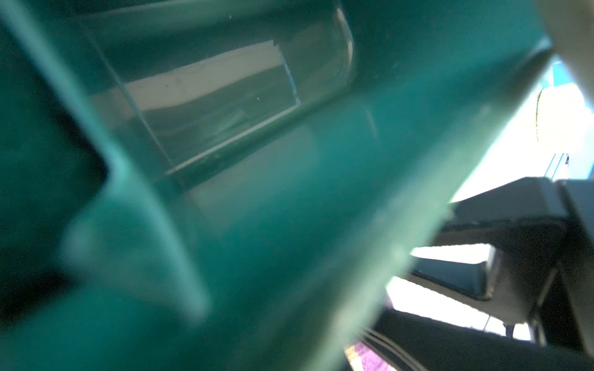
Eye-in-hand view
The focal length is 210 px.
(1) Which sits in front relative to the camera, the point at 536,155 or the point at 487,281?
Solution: the point at 487,281
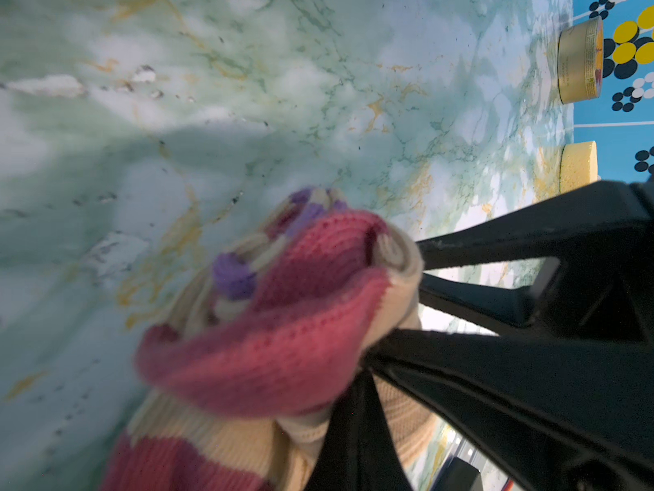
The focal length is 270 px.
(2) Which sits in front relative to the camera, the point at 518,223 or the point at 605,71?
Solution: the point at 518,223
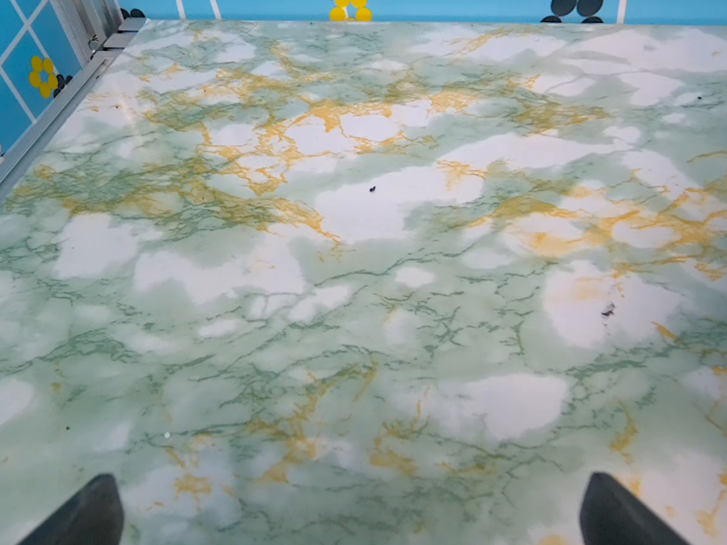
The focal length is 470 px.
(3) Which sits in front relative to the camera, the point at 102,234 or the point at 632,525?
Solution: the point at 632,525
